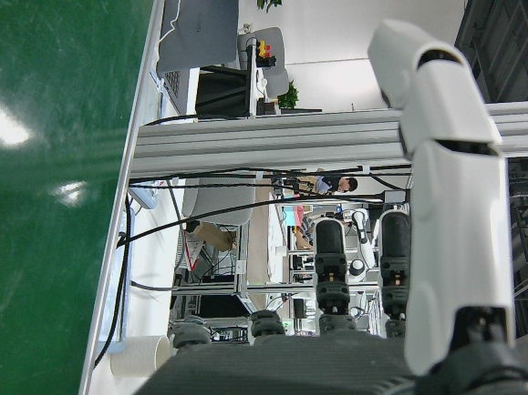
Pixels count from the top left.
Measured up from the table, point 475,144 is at 17.0 cm.
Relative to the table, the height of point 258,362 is 12.8 cm.
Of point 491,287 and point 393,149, point 491,287 is lower.
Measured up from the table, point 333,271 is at 15.7 cm.
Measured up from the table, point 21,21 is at 0.0 cm.
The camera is 13.6 cm above the table.
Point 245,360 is 12.5 cm above the table.
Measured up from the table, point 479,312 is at 16.8 cm.
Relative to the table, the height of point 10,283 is 0.0 cm.
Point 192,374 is 11.5 cm above the table.
